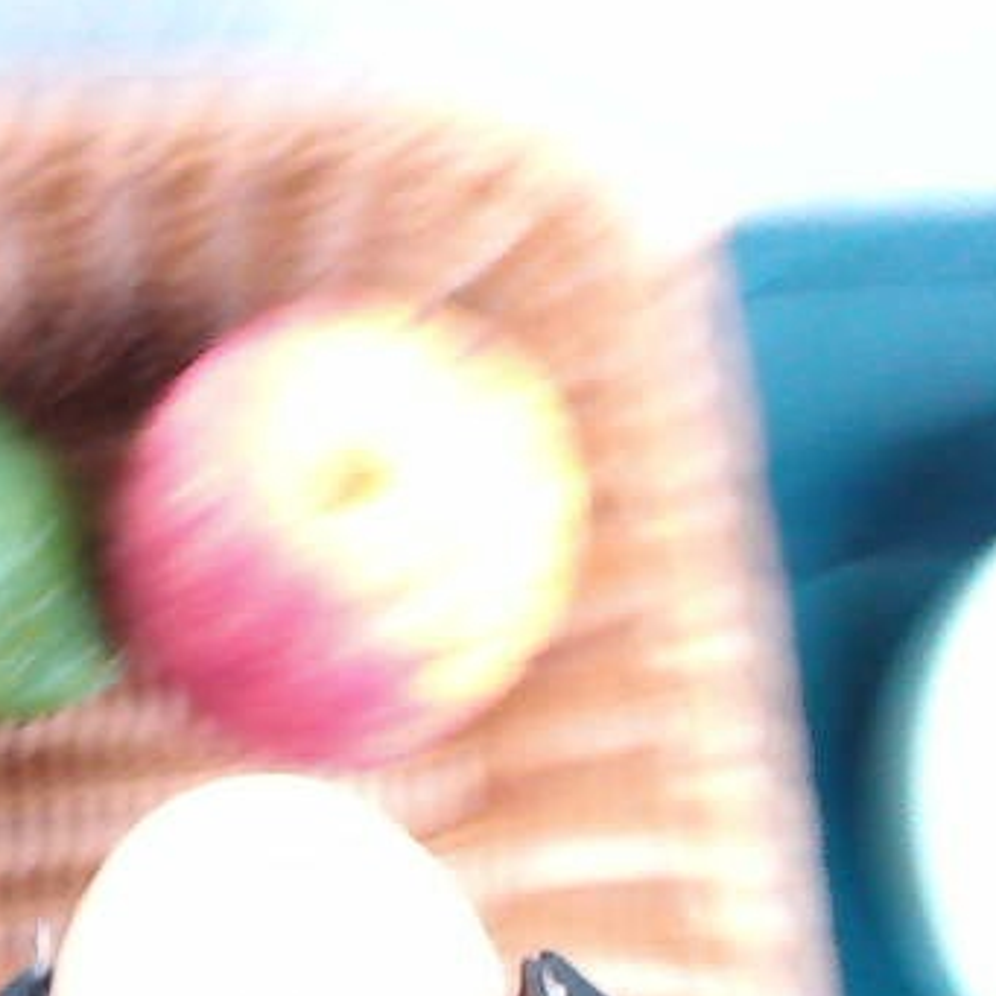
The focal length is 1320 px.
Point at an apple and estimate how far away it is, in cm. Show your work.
Location: (343, 538)
Endpoints: (179, 381), (525, 664)
Apparent size = sqrt((525 - 179)^2 + (664 - 381)^2) = 447 px
True size: about 7.4 cm
Distance = focal length * true size / apparent size = 1320 * 7.4 / 447 = 21.9 cm
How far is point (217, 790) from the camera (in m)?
0.117
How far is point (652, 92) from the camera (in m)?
0.308
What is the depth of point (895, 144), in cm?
31.5
